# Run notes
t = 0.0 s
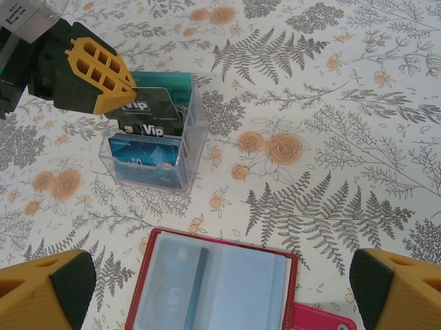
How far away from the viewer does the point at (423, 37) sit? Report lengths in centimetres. about 32.1 centimetres
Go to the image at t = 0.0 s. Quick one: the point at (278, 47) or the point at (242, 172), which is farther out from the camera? the point at (278, 47)
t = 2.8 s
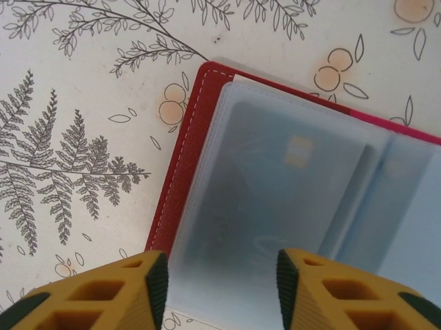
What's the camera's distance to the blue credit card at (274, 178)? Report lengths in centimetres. about 10.2 centimetres
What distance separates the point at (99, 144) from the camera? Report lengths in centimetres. about 11.5 centimetres
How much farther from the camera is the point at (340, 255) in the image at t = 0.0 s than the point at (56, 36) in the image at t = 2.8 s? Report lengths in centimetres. 14.4 centimetres
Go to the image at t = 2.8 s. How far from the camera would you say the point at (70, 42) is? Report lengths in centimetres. about 10.9 centimetres
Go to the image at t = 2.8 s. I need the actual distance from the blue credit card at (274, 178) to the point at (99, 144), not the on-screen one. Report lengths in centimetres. about 7.4 centimetres
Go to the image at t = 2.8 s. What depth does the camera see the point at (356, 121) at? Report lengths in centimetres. about 9.8 centimetres
